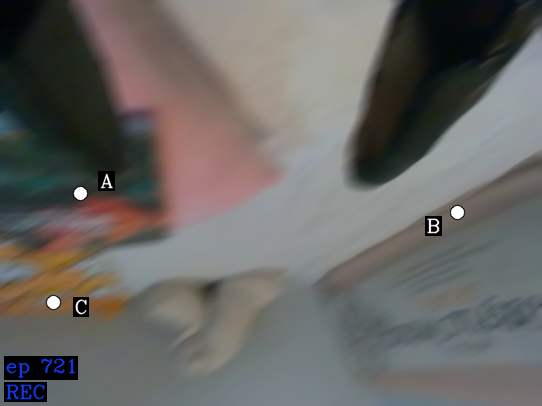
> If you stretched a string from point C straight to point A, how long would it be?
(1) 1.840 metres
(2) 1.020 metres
2
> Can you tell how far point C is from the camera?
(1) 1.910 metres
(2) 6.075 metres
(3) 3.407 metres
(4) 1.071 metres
4
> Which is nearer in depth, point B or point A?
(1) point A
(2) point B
1
